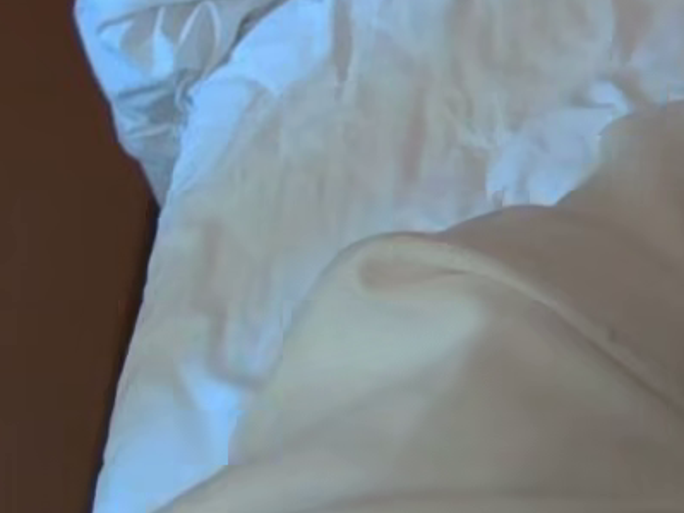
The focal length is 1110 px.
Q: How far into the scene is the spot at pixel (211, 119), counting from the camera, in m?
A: 1.154 m
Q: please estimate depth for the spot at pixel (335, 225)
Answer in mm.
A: 904 mm
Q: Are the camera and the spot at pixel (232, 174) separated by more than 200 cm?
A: Nope
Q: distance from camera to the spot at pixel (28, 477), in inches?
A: 74.7 in
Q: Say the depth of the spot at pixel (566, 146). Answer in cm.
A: 77.7 cm
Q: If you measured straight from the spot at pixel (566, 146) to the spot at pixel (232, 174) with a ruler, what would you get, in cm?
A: 38.4 cm
